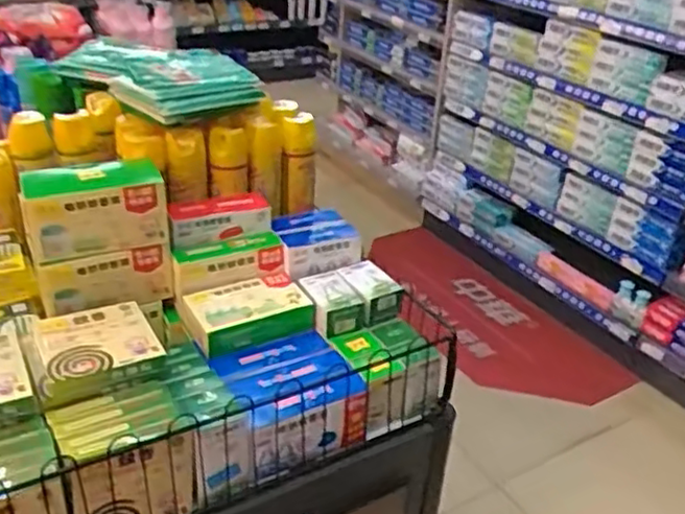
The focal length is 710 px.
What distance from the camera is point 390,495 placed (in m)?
1.087

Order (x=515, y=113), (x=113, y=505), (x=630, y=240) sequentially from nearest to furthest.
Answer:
(x=113, y=505), (x=630, y=240), (x=515, y=113)

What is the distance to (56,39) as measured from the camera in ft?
7.845

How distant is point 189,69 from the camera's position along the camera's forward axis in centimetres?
122.1

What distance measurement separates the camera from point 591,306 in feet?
7.978

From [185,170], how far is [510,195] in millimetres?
1818

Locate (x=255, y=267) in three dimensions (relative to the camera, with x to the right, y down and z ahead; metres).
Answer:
(-0.141, 0.018, 1.151)

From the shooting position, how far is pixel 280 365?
3.439ft

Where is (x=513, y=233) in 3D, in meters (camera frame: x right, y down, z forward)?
(0.665, -0.091, 2.769)

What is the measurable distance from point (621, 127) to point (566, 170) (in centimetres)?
27.8

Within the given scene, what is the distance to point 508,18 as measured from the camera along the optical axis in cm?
267.2

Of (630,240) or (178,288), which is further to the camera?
(630,240)

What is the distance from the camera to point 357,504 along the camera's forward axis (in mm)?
1056

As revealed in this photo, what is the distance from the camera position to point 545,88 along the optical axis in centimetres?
245.2

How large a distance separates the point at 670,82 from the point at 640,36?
16.6 cm

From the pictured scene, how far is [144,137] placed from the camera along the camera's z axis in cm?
114.2

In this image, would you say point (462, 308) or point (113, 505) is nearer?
point (113, 505)

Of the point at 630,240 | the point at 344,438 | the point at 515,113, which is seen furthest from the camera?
the point at 515,113

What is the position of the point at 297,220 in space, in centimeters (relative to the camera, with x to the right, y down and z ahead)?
(-7.7, -6.1, 120.9)

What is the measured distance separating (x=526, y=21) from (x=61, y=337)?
2.211 metres

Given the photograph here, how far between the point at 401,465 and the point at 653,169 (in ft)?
5.039

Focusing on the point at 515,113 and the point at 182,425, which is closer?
the point at 182,425

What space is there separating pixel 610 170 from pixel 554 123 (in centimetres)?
25.9
